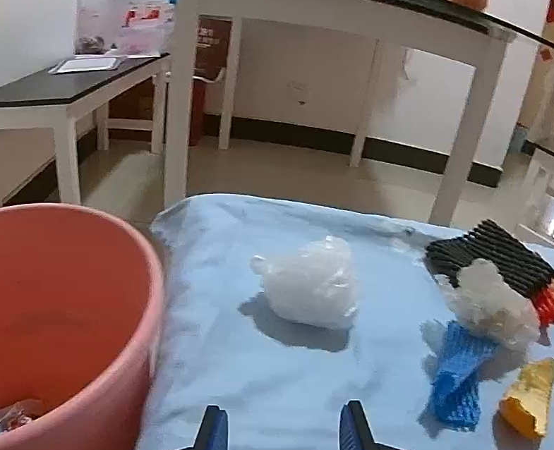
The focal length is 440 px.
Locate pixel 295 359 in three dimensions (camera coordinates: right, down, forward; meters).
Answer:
(0.011, 0.082, 0.259)

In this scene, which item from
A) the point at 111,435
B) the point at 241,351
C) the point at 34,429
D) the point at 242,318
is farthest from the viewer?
the point at 242,318

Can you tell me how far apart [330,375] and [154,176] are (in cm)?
150.8

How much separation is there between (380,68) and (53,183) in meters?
1.463

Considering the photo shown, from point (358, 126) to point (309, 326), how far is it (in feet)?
5.951

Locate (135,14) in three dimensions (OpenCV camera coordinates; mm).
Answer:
(-605, -944, 1674)

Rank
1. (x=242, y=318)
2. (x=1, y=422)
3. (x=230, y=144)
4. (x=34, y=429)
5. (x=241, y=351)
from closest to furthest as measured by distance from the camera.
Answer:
(x=34, y=429), (x=241, y=351), (x=242, y=318), (x=1, y=422), (x=230, y=144)

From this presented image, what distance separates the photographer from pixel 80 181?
5.058 ft

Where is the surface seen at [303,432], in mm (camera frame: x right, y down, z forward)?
(14, 108, 209)

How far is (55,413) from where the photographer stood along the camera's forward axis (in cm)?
15.4

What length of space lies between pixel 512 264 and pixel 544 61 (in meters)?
3.552

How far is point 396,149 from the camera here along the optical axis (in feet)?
6.916

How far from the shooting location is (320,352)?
10.51 inches

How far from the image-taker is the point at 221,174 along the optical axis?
1723 millimetres

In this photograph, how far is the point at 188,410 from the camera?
0.671 feet

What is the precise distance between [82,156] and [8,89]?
0.721 m

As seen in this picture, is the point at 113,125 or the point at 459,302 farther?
the point at 113,125

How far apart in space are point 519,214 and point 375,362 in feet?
4.773

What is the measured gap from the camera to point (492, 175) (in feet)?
7.135

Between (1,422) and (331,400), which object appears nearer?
(331,400)

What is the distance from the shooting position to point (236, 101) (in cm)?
202.1

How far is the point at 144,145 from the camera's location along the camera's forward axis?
1906mm

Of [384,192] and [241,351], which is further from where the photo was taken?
[384,192]
